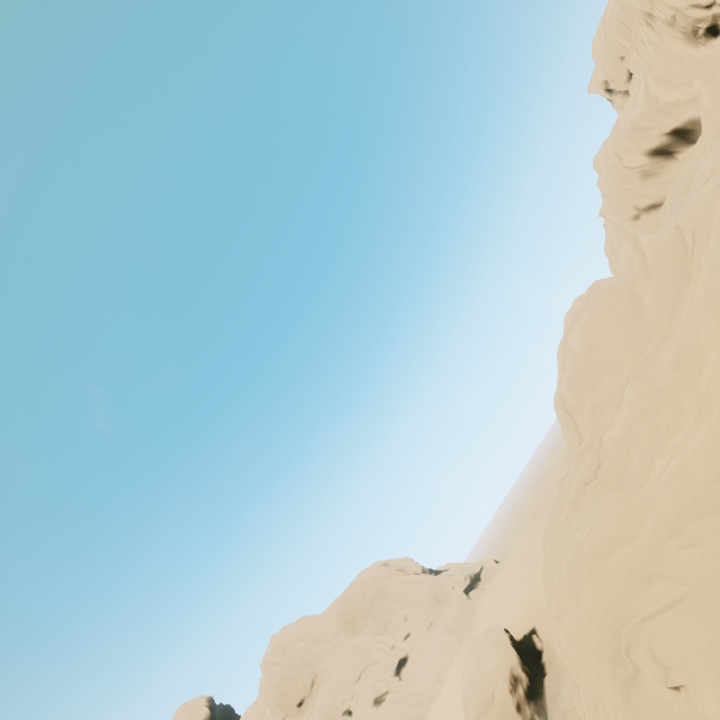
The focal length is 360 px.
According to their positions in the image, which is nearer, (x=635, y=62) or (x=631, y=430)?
(x=631, y=430)

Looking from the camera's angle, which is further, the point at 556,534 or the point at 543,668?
the point at 543,668

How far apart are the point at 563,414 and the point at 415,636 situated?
52.7 metres

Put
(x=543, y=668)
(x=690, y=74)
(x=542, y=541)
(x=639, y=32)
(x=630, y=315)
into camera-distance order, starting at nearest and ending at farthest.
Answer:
(x=630, y=315)
(x=542, y=541)
(x=690, y=74)
(x=639, y=32)
(x=543, y=668)

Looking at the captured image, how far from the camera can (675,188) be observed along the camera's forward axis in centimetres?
2197

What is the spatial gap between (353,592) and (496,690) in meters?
41.9

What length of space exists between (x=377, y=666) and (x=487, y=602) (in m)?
19.7

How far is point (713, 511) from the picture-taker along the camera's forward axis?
1080cm

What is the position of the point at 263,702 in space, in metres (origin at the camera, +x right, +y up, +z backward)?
(-16.31, -58.08, -61.03)

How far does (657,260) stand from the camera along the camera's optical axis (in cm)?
1541

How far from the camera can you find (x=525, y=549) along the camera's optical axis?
158 feet

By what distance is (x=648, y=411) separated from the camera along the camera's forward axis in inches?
556

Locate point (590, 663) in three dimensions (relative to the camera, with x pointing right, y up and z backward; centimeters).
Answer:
(772, -1018, -1209)

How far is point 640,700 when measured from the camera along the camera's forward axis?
10695 mm

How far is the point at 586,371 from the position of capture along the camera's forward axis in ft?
58.4

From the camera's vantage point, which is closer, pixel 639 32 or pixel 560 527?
pixel 560 527

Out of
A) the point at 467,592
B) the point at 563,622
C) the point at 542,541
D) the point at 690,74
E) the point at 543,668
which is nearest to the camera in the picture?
the point at 563,622

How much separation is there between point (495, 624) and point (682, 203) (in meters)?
38.0

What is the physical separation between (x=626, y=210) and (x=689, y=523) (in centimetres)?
2689

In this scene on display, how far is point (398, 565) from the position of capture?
232 feet

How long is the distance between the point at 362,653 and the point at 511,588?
26.1 metres

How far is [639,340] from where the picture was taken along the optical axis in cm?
1612

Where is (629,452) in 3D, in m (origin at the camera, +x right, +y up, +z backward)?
(10.76, -3.71, -14.38)
